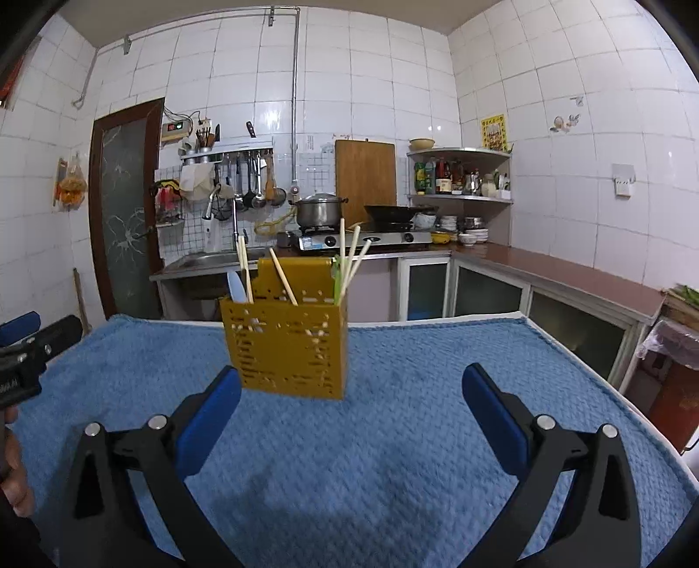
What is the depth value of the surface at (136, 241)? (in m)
1.38

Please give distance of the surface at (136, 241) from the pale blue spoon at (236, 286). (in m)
1.70

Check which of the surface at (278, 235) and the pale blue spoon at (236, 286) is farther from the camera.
surface at (278, 235)

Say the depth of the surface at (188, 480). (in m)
0.17

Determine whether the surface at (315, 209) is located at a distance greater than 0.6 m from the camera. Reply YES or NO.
YES.

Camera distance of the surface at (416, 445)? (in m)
0.24

